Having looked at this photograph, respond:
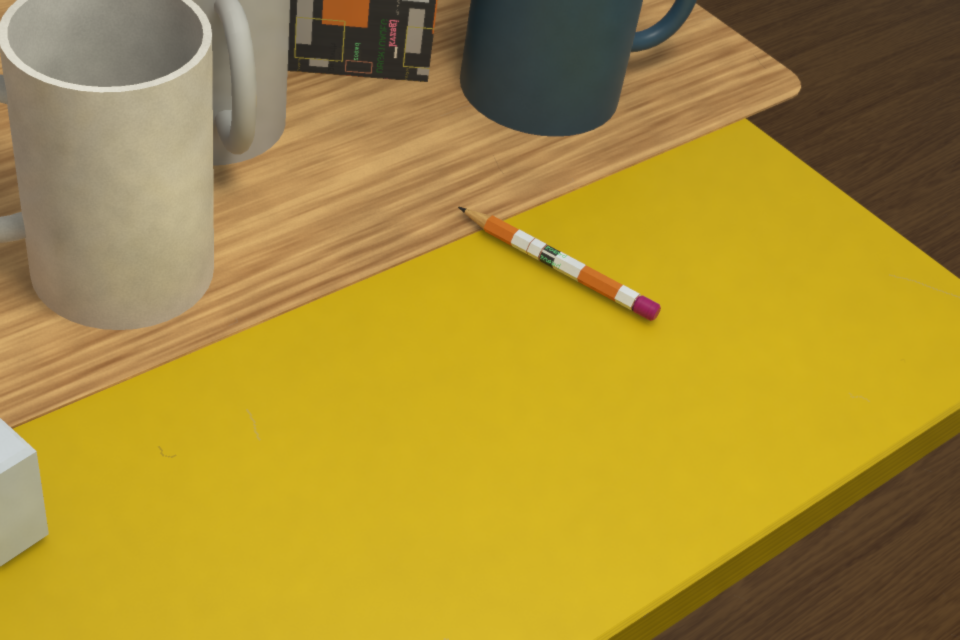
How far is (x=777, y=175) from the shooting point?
0.666 m

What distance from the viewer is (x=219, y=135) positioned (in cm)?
59.4

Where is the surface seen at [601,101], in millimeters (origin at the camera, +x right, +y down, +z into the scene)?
(58, -104, 661)

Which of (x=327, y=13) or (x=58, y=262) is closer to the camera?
(x=58, y=262)

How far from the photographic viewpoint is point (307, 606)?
0.462 m

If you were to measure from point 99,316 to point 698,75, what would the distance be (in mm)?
341

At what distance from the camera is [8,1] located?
2.248ft

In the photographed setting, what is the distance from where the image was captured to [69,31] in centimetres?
51.6

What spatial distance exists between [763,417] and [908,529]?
1.018 m

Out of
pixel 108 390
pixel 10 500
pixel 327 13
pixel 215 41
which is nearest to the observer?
pixel 10 500

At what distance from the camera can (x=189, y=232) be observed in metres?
0.524

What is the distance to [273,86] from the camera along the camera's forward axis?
60.7 centimetres

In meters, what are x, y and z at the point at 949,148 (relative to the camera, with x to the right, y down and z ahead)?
(0.680, -0.248, 2.012)

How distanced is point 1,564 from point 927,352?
378mm

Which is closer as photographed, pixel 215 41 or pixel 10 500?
pixel 10 500

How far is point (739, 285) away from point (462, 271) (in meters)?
0.122

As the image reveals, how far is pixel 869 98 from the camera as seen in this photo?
2.078m
